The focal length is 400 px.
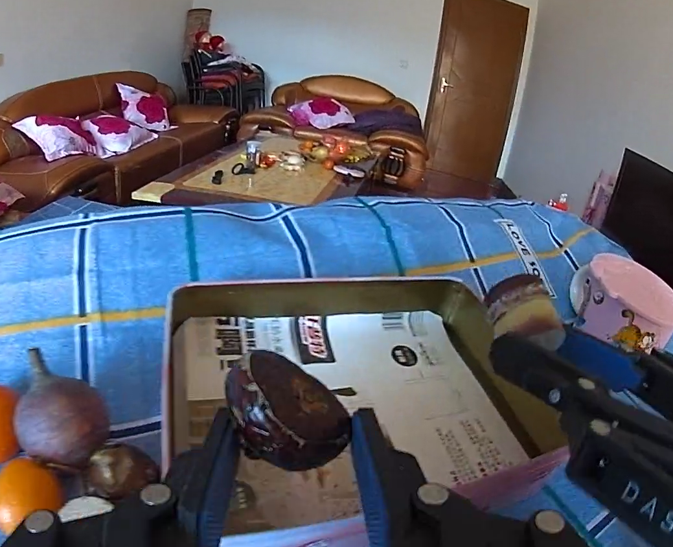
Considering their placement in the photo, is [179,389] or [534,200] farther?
[534,200]

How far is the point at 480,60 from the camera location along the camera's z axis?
3.48 meters

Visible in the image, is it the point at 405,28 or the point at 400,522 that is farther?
the point at 405,28

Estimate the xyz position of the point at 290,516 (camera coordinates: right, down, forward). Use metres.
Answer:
(-0.019, 0.109, 0.153)

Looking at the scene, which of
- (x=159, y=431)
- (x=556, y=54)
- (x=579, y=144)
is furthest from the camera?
(x=556, y=54)

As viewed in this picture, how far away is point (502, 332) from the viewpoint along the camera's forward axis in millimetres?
155

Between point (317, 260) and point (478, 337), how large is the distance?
0.416 ft

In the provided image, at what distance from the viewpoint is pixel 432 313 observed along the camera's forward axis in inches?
11.63

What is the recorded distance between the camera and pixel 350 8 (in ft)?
11.01

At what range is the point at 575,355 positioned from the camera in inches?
6.25

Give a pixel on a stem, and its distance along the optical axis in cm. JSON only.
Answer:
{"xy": [39, 365], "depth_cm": 14.5}

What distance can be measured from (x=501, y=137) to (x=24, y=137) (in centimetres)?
415.6

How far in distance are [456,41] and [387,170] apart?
183.5 cm

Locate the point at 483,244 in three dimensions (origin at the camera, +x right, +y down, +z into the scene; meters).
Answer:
(0.137, -0.029, 0.352)

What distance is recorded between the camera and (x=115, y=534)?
0.05 m

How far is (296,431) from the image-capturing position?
97 millimetres

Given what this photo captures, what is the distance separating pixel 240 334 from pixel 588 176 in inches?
116.28

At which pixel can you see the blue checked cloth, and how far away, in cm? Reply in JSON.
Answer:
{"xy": [307, 240], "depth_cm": 29.1}

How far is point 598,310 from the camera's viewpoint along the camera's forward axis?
10.65 inches

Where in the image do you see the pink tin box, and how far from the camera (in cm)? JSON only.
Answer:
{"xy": [184, 408], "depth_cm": 19.0}
